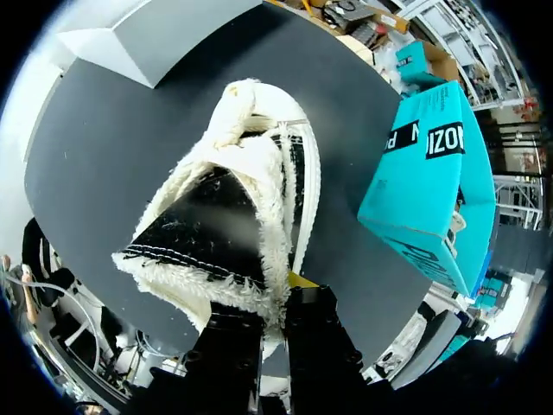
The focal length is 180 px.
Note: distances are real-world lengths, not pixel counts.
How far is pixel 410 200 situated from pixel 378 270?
17.3 cm

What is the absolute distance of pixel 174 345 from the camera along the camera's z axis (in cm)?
22.0

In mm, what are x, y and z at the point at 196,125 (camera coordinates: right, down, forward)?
(-107, -105, 211)

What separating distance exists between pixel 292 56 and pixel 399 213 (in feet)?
0.940

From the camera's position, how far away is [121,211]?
19.3 centimetres

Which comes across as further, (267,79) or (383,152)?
(383,152)

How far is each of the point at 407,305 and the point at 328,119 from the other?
48.3 centimetres

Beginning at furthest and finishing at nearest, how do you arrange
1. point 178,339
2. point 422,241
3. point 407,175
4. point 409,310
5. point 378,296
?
point 409,310 → point 378,296 → point 178,339 → point 407,175 → point 422,241

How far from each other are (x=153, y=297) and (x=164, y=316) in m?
0.040

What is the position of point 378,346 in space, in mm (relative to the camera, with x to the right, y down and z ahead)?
(284, 394, 332)

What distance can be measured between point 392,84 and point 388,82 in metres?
0.014

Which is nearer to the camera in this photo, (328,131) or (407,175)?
(407,175)

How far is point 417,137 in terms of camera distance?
0.654ft

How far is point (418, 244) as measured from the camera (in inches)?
6.79

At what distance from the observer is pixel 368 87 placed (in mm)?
260

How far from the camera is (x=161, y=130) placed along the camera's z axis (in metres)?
0.199

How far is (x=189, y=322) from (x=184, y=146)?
0.874ft

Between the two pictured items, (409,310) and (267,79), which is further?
(409,310)

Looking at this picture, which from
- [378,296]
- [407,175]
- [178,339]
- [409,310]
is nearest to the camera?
[407,175]

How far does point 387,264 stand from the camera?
0.964 feet

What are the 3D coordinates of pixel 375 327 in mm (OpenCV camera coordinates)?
(233, 289, 312)

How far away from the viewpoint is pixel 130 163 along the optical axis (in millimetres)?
192

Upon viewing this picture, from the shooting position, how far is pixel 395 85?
27.3 cm
